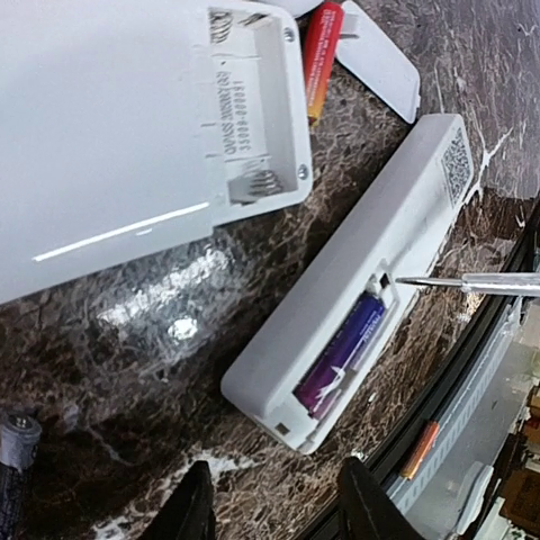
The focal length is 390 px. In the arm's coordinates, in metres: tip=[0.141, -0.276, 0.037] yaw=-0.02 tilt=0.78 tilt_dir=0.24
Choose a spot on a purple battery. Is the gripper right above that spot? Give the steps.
Purple battery: pixel (339, 356)
Going straight down, the gripper lands at: (218, 434)
Gap right in the image ≈ 0.033 m
Gap up in the image ≈ 0.023 m
Image right, in the arm's axes = (cos(yaw), sin(yaw)) = (cos(-0.02), sin(-0.02)) = (1.000, -0.020)
Image up, in the arm's axes = (-sin(yaw), cos(yaw)) = (0.020, 1.000)
Move = gap right * image right + gap up * image up = 0.033 * (1.000, -0.020) + 0.023 * (0.020, 1.000) = (0.033, 0.022) m
Goal = tip + move = (0.141, -0.276) + (0.033, 0.022) = (0.174, -0.254) m
Distance to move = sqrt(0.033^2 + 0.022^2) = 0.040 m
Lined up (within 0.02 m)? 0.040 >= 0.02, so no
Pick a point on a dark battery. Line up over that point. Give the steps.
Dark battery: pixel (8, 479)
Going straight down, the gripper lands at: (218, 434)
Gap right in the image ≈ -0.060 m
Gap up in the image ≈ 0.019 m (measured in the arm's xy plane; from this camera angle, the point appears below the landing spot)
Image right, in the arm's axes = (cos(yaw), sin(yaw)) = (cos(-0.02), sin(-0.02)) = (1.000, -0.020)
Image up, in the arm's axes = (-sin(yaw), cos(yaw)) = (0.020, 1.000)
Move = gap right * image right + gap up * image up = -0.060 * (1.000, -0.020) + 0.019 * (0.020, 1.000) = (-0.060, 0.020) m
Goal = tip + move = (0.141, -0.276) + (-0.060, 0.020) = (0.081, -0.256) m
Distance to move = sqrt((-0.060)^2 + 0.020^2) = 0.063 m
Lined up to begin with (within 0.02 m)? 0.063 >= 0.02, so no
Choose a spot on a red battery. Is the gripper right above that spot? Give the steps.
Red battery: pixel (321, 45)
Going straight down, the gripper lands at: (218, 434)
Gap right in the image ≈ 0.036 m
Gap up in the image ≈ 0.115 m
Image right, in the arm's axes = (cos(yaw), sin(yaw)) = (cos(-0.02), sin(-0.02)) = (1.000, -0.020)
Image up, in the arm's axes = (-sin(yaw), cos(yaw)) = (0.020, 1.000)
Move = gap right * image right + gap up * image up = 0.036 * (1.000, -0.020) + 0.115 * (0.020, 1.000) = (0.038, 0.114) m
Goal = tip + move = (0.141, -0.276) + (0.038, 0.114) = (0.179, -0.162) m
Distance to move = sqrt(0.038^2 + 0.114^2) = 0.120 m
Lined up (within 0.02 m)? 0.120 >= 0.02, so no
